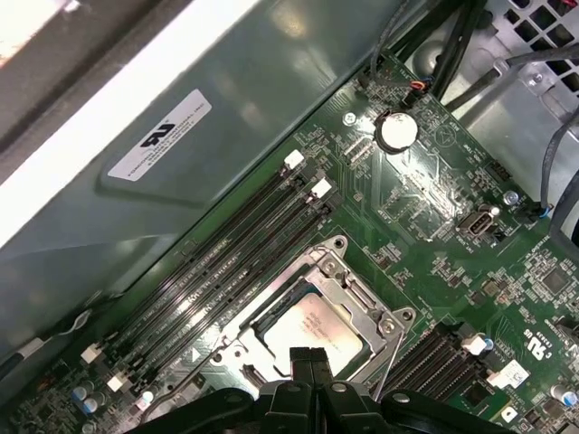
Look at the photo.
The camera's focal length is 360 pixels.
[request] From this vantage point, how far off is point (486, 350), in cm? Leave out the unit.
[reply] 18.8
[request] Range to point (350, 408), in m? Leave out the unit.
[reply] 0.095
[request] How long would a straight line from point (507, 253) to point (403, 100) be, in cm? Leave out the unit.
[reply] 10.5
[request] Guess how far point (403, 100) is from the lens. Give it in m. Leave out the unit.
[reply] 0.201
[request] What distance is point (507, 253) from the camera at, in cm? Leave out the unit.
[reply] 20.1
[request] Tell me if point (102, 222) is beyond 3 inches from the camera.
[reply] Yes.
